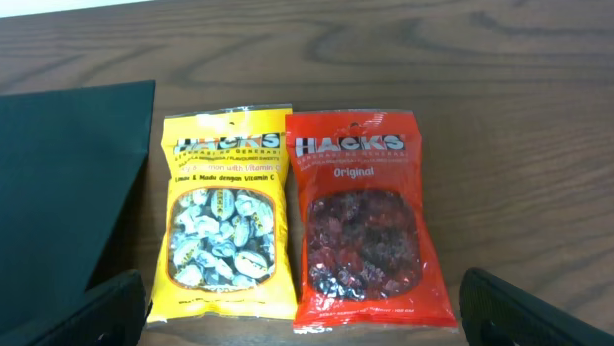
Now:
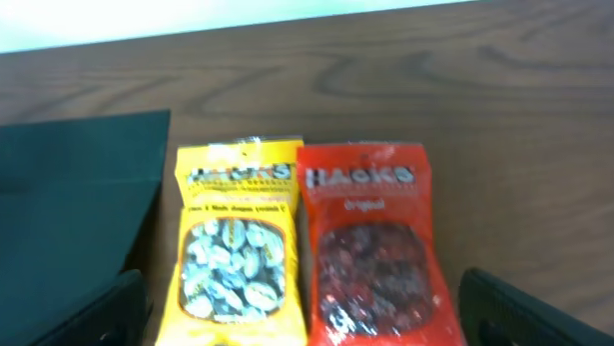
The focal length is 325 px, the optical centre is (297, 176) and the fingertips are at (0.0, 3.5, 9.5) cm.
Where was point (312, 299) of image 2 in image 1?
[302, 267]
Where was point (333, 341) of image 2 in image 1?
[323, 306]
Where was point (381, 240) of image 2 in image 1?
[370, 207]
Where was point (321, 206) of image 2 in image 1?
[311, 174]
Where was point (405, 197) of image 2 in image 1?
[395, 164]
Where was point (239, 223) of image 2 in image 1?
[227, 192]
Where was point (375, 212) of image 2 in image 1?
[365, 179]
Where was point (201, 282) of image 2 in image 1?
[189, 251]
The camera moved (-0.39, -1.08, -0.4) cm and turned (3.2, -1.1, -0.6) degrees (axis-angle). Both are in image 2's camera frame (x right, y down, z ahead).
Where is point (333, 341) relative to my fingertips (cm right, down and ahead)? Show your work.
In image 1: (323, 306)
Lens distortion: small
With the camera's turn undone = (323, 306) rotated by (-3.2, 1.1, 0.6) degrees = (329, 328)
Disparity in y = 328 - 341 = -13 px
Pixels from centre = 328 - 176 = 152 px
Depth = (focal length * move down - pixels from centre * move ahead) / disparity = (325 * (-1.08) - 152 * (-0.4)) / (-13) = (-351 - (-60.8)) / (-13) = -290.2 / (-13) = 22.3 cm
Right of the camera = (x - centre x) * depth / focal length = (333 - 297) * 22.3 / 325 = 2.5 cm
Down from the camera = (y - centre y) * depth / focal length = (341 - 176) * 22.3 / 325 = 11.3 cm
Offset = (right, down, depth) - fingertips = (2.5, 11.3, 22.3) - (0.0, 3.5, 9.5) = (2.5, 7.8, 12.8) cm
Would closing now pinch that exact spot? no
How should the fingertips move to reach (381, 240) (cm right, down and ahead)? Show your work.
In image 1: (370, 207)
Lens distortion: small
With the camera's turn undone = (370, 207) rotated by (-3.2, 1.1, 0.6) degrees = (377, 226)
Disparity in y = 226 - 240 = -14 px
Pixels from centre = 226 - 176 = 50 px
Depth = (focal length * move down - pixels from centre * move ahead) / disparity = (325 * (-1.08) - 50 * (-0.4)) / (-14) = (-351 - (-20)) / (-14) = -331 / (-14) = 23.6 cm
Right of the camera = (x - centre x) * depth / focal length = (381 - 297) * 23.6 / 325 = 6.1 cm
Down from the camera = (y - centre y) * depth / focal length = (240 - 176) * 23.6 / 325 = 4.6 cm
Offset = (right, down, depth) - fingertips = (6.1, 4.6, 23.6) - (0.0, 3.5, 9.5) = (6.1, 1.1, 14.1) cm
Would closing now pinch that exact spot? no
